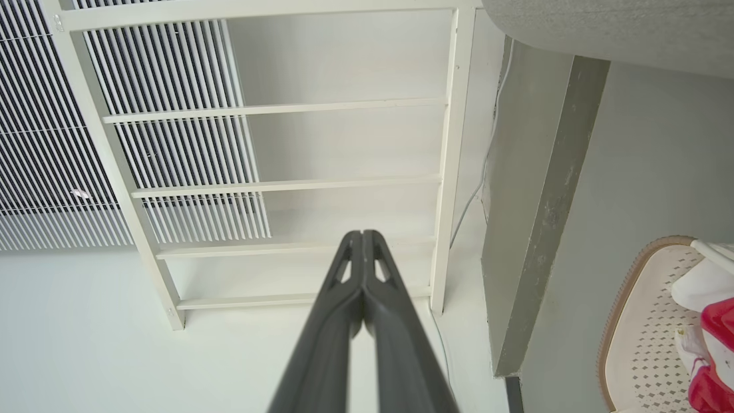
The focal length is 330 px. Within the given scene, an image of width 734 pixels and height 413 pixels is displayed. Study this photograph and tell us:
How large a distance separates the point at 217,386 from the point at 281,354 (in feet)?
0.715

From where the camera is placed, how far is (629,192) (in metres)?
0.583

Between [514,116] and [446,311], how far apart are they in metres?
0.623

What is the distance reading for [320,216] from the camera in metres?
1.147

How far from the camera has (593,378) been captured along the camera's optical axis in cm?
68.9

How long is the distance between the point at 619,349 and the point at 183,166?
0.957 meters

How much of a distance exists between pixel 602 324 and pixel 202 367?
1.088 meters

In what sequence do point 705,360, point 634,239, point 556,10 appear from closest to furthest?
point 556,10, point 705,360, point 634,239

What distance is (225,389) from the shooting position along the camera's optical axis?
38.38 inches

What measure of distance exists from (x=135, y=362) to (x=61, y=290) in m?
0.385

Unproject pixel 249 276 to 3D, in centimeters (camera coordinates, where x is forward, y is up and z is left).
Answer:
(107.3, -23.4, 39.2)

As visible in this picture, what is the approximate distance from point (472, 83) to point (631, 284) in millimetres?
700

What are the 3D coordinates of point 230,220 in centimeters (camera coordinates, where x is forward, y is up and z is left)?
(93.4, -4.0, 39.8)

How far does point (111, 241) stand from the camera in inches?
43.38

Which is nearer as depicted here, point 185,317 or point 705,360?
point 705,360

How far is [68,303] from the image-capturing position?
1038 mm

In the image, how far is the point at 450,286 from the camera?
108.9 cm

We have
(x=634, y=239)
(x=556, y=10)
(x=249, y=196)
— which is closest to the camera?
(x=556, y=10)

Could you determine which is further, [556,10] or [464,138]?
[464,138]

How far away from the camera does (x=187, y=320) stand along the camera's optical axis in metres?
1.039

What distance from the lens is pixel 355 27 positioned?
0.906 meters

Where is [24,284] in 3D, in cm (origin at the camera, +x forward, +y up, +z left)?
(104.8, -27.7, 121.6)
